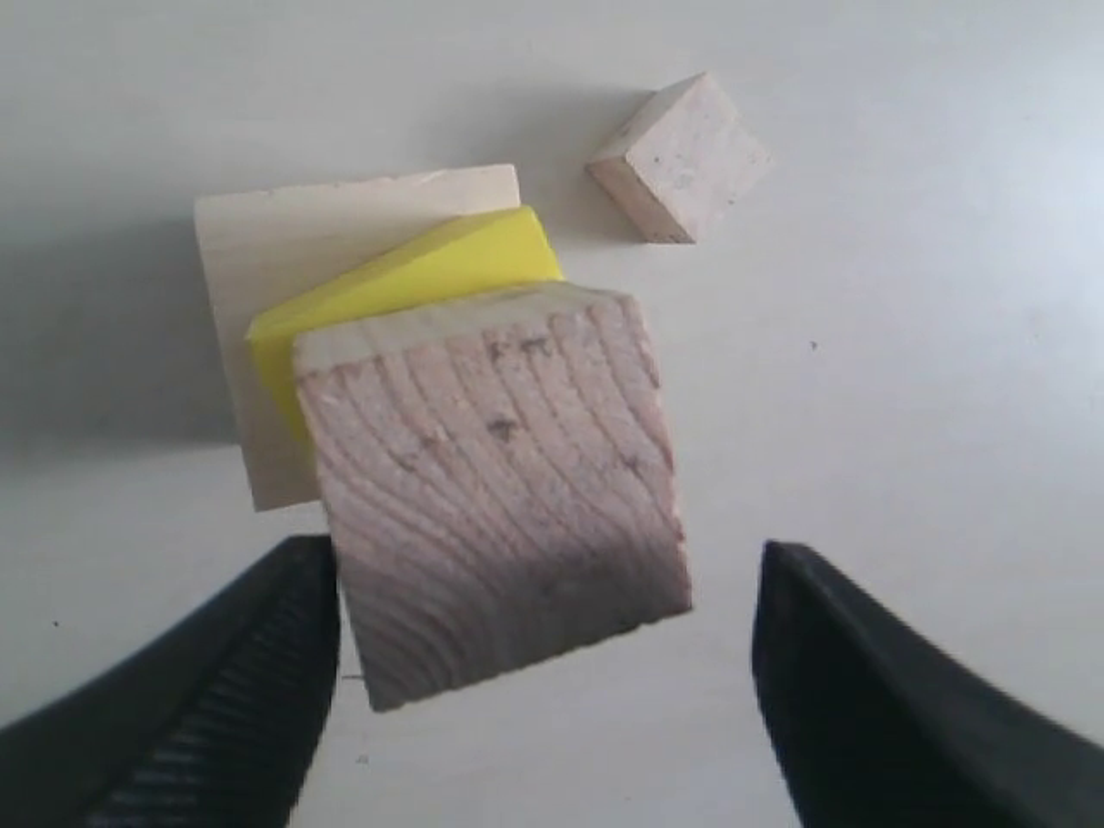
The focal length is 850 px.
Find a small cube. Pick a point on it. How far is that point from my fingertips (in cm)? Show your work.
Where the fingertips would meet: at (560, 601), depth: about 12.0 cm
Small cube: at (683, 159), depth: about 27.3 cm
Ahead = object depth - fingertip depth = 27.3 - 12.0 = 15.3 cm
Right of the fingertips: about 4.2 cm
Down from the fingertips: about -10.1 cm
Total distance = sqrt(ahead^2 + right^2 + down^2) = sqrt(15.3^2 + 4.2^2 + (-10.1)^2) = 18.8 cm
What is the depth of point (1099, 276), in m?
0.373
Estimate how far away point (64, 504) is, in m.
0.276
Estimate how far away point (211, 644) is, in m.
0.085
